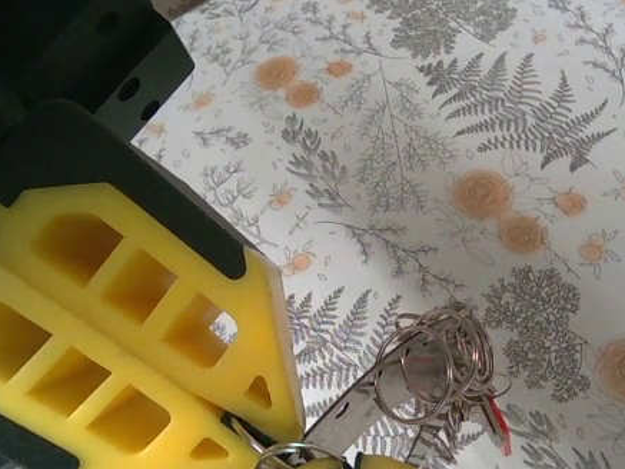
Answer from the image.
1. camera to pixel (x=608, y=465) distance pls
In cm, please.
26.6 centimeters
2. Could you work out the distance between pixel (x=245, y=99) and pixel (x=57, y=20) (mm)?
381 millimeters
